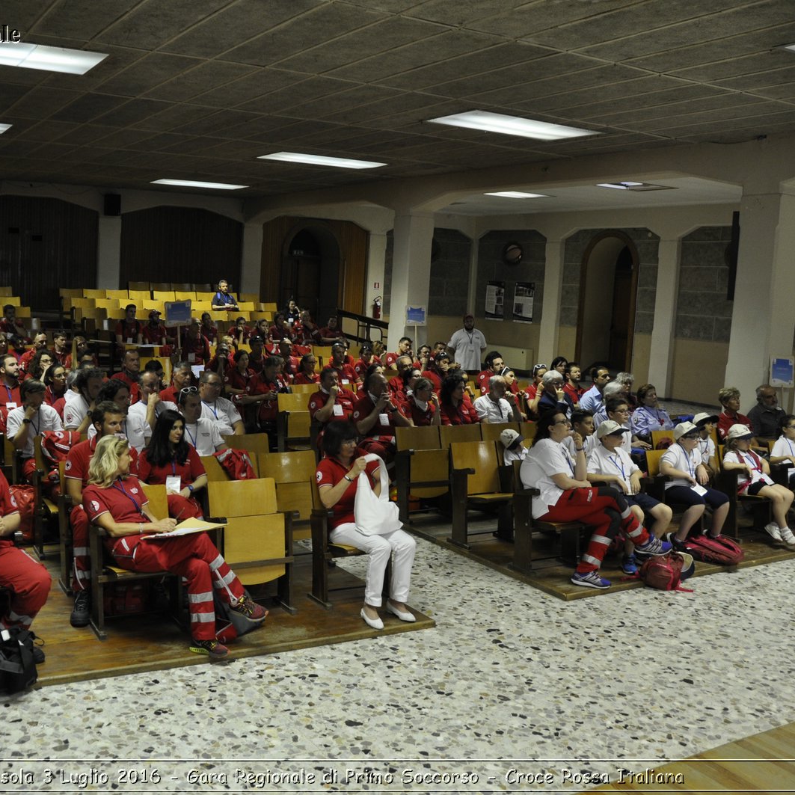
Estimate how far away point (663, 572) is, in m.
6.074
